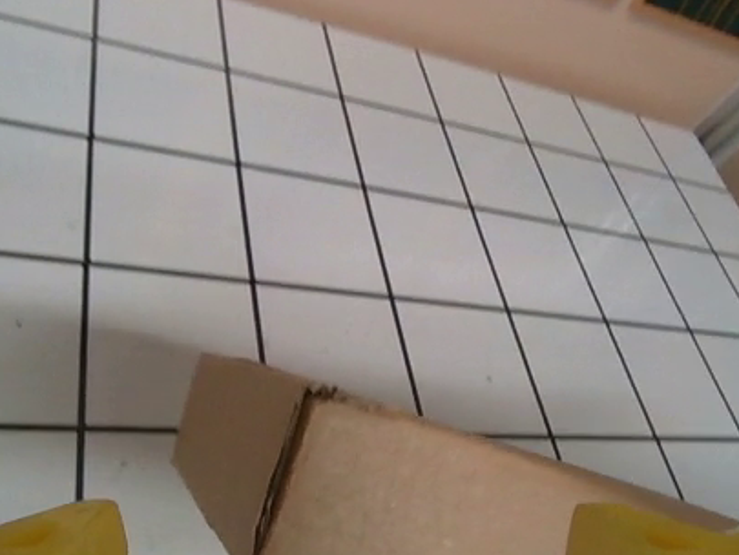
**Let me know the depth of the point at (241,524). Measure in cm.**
Close to 19.2 centimeters.

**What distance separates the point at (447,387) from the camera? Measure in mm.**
Estimated at 469 millimeters.

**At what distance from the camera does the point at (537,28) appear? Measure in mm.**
Roughly 731 millimeters from the viewpoint.

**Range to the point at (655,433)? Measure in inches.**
The camera is 21.1 inches from the point at (655,433).

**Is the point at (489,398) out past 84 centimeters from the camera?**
no

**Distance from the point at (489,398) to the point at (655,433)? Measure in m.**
Roughly 0.146 meters in a straight line.

